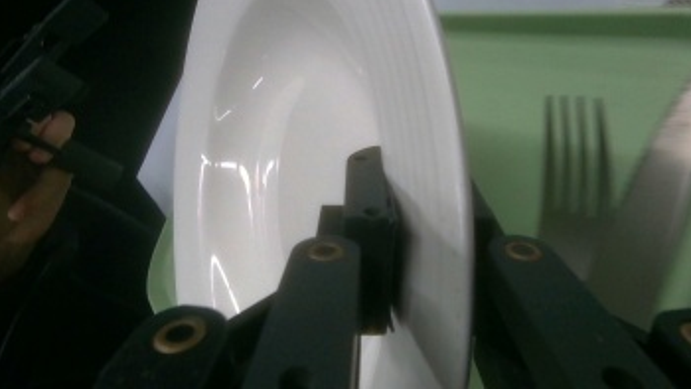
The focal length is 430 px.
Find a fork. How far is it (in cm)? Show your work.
Position in the image: (577, 208)
Opposite edges: (543, 186), (610, 189)
Size in pixels = sqrt((610 - 543)^2 + (189 - 186)^2) = 67 px
Real size: about 2.3 cm
Depth = focal length * real size / size in pixels = 430 * 2.3 / 67 = 14.8 cm
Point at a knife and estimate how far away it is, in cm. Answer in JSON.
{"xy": [634, 253], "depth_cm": 13.4}
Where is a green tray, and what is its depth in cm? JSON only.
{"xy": [622, 58], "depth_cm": 15.8}
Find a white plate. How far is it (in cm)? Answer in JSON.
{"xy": [318, 81], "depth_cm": 16.8}
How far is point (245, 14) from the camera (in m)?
0.180
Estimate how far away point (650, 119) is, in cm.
14.5
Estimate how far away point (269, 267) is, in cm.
18.1
